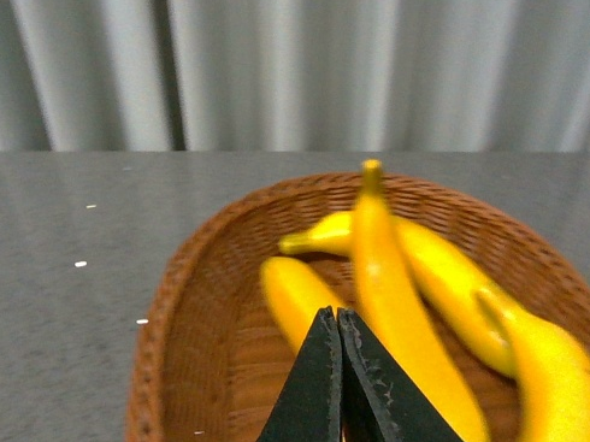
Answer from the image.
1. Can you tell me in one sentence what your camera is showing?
My camera shows several yellow bananas in a round brown basket or bowl, with the dark tip of my gripper in front of them.
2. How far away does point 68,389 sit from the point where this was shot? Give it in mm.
303
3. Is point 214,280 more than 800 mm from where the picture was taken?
no
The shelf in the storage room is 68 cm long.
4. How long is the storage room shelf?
68 cm
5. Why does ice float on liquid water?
Ice floats because it is less dense than liquid water.
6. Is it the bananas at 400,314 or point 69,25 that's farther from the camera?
point 69,25
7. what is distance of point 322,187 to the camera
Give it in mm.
401
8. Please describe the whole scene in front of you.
A round brown basket or bowl holding several yellow bananas sits on a dark grey surface with a few small light marks on it. Behind the surface is a pale grey, vertically folded backdrop that looks like a curtain. The dark, pointed tip of my gripper reaches in from the bottom of the view.
